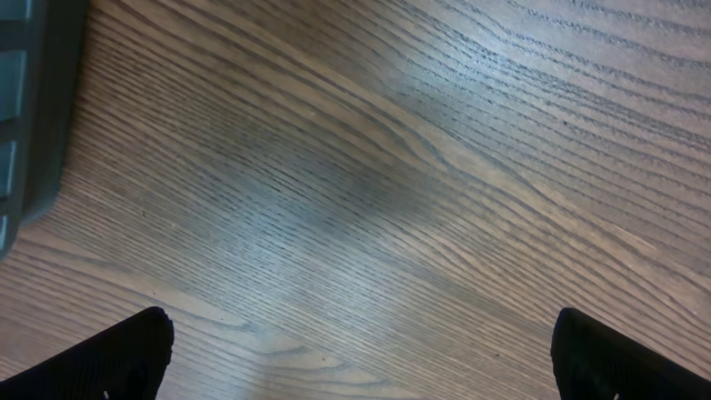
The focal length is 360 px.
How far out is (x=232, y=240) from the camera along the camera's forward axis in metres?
0.210

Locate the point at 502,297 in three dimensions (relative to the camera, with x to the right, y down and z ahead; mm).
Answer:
(88, 58, 217)

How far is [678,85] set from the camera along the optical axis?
16.7 cm

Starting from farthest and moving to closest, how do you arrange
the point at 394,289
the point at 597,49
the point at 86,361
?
the point at 394,289 → the point at 597,49 → the point at 86,361

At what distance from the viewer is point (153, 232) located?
0.689ft

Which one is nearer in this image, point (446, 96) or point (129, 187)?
point (446, 96)

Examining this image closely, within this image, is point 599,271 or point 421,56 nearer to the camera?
point 421,56

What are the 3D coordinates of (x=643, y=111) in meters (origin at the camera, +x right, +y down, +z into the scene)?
(0.138, -0.043, 0.172)

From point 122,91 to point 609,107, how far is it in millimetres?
239

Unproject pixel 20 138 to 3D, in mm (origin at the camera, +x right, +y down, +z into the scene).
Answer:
(-132, -25, 140)

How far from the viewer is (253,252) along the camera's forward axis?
0.212m

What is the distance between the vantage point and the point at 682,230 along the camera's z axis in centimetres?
19.5

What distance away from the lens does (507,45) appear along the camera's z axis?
0.535 feet

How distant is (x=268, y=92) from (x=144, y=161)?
7.9cm

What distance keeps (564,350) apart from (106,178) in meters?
0.224

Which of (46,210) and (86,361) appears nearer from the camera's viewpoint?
(86,361)

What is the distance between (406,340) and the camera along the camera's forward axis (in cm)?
23.4

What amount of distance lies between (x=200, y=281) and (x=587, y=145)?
0.230 meters

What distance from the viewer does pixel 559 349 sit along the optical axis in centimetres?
8.9

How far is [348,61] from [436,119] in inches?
1.99

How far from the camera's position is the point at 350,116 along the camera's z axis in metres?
0.179

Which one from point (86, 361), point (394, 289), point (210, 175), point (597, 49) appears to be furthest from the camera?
point (394, 289)

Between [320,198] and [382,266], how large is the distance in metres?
0.055
